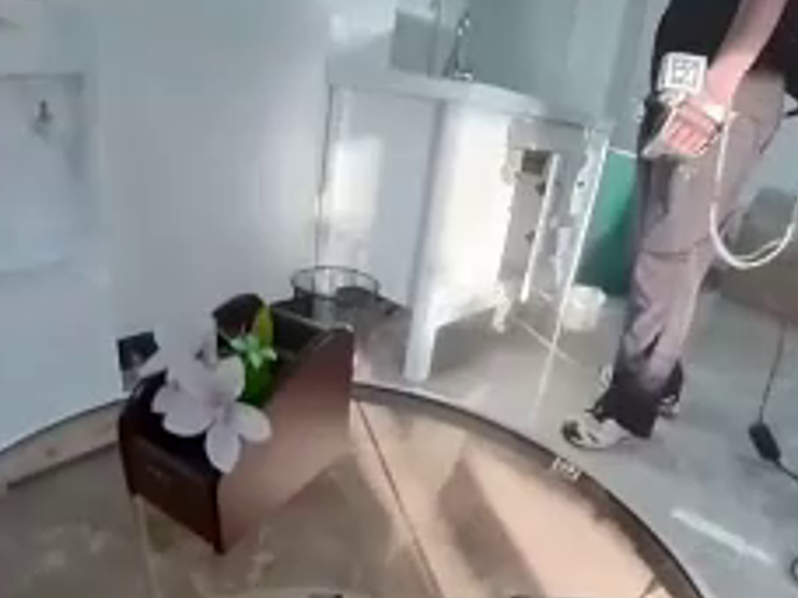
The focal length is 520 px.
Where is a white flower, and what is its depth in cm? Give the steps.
Position in the image: (197, 403)
Edge pixels: (174, 360), (243, 444)
Size in pixels = sqrt((243 - 174)^2 + (444 - 360)^2) = 109 px
Actual size ≈ 6.6 cm
Depth = focal length * actual size / size in pixels = 520 * 6.6 / 109 = 31.5 cm
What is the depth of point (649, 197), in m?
1.11
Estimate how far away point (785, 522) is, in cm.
113.0
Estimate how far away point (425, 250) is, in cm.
134.5
